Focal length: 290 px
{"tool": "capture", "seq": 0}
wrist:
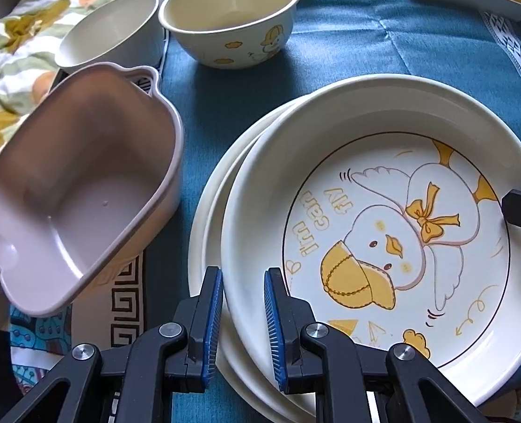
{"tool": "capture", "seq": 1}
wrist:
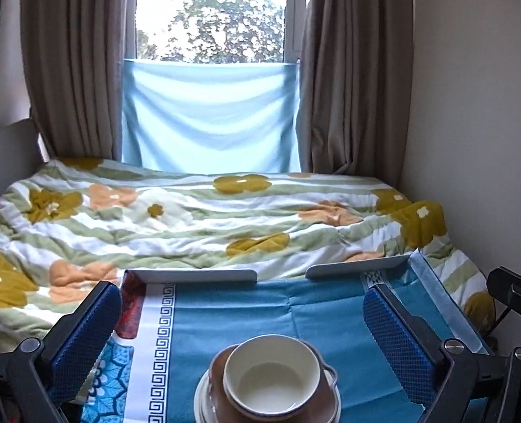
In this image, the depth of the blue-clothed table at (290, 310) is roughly 0.523 m.
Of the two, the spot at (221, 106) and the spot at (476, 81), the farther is the spot at (221, 106).
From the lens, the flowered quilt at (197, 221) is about 1.090 m away.
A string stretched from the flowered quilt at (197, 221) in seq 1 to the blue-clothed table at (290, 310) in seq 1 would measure 0.659 m.
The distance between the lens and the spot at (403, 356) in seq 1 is 0.085 m.
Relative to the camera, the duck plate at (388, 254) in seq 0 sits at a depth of 0.133 m.
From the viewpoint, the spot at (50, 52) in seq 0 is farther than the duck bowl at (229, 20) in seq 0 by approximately 0.296 m.
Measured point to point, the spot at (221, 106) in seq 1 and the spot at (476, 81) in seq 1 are 1.342 m apart.
